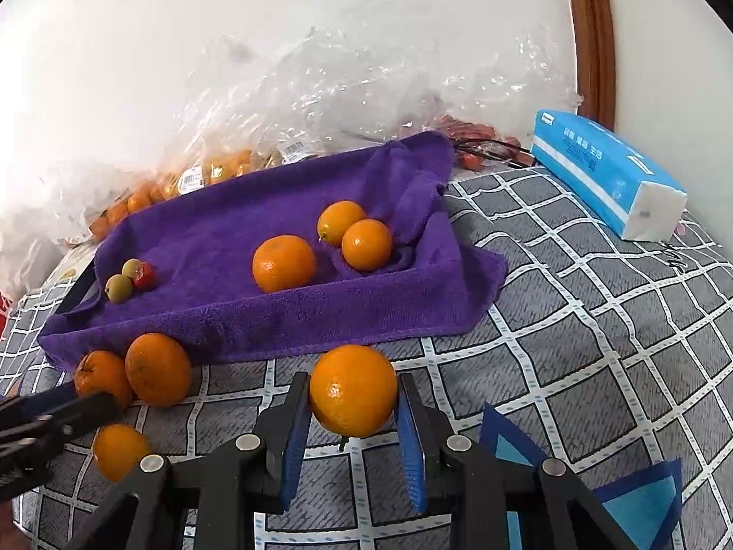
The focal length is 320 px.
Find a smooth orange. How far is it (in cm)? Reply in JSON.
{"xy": [354, 391], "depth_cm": 10.1}
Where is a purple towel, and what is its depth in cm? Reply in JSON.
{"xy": [201, 238], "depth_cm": 29.1}
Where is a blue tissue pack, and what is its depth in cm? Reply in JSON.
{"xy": [571, 135], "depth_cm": 21.0}
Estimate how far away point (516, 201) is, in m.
0.24
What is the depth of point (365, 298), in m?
0.15
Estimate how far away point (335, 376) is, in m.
0.10
